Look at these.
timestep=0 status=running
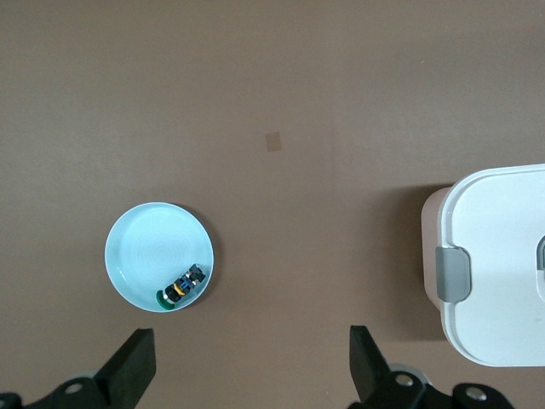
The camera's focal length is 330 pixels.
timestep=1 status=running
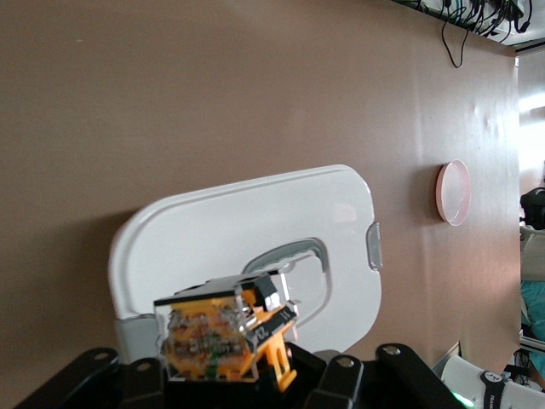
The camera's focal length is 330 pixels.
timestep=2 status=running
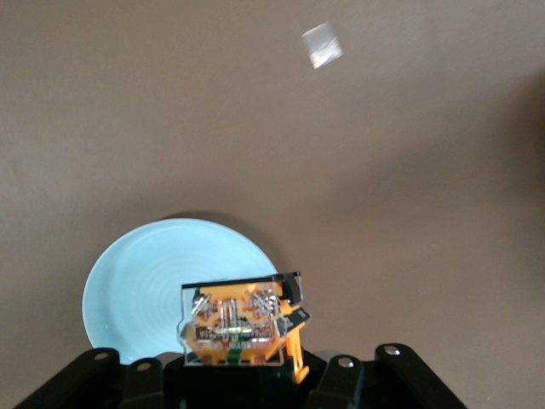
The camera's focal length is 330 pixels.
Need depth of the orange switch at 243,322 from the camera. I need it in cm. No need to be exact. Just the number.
11

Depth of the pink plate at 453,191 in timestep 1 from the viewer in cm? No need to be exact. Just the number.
92

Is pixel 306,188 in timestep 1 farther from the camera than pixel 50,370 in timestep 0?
no

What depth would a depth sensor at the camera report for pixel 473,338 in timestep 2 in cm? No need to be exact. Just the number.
36

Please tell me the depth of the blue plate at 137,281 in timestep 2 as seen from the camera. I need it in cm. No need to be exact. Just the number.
31

